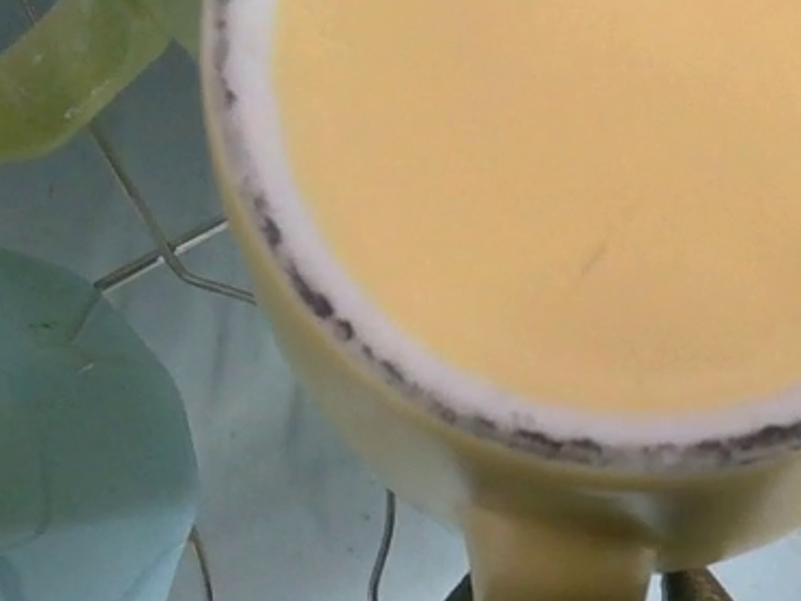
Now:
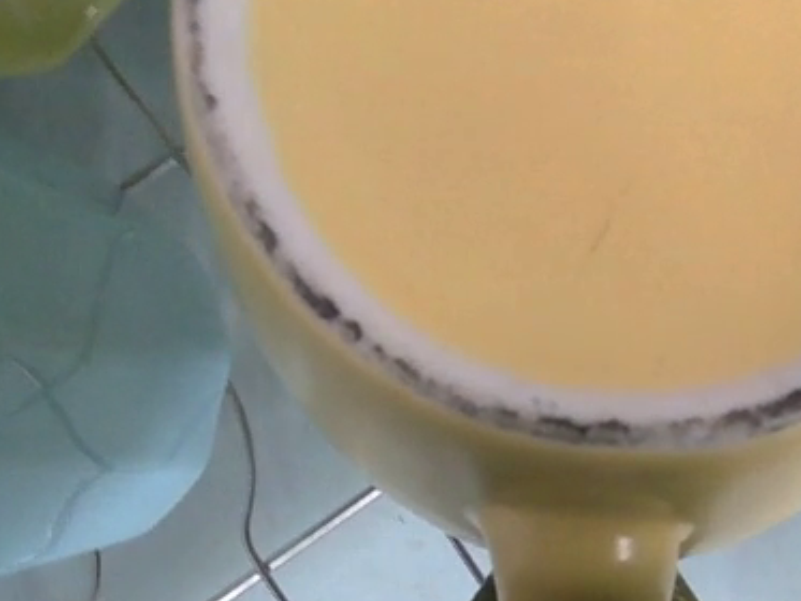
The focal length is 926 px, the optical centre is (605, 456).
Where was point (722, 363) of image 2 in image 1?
moved
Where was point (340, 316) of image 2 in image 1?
moved
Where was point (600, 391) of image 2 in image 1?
moved
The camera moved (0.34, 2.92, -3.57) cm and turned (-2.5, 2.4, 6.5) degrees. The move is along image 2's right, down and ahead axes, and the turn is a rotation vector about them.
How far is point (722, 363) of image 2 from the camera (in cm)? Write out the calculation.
Match in image 1: it moved, so can't triangulate
Estimated depth ≈ 7.5 cm
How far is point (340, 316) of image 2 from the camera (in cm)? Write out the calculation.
Match in image 1: it moved, so can't triangulate
Estimated depth ≈ 7.3 cm
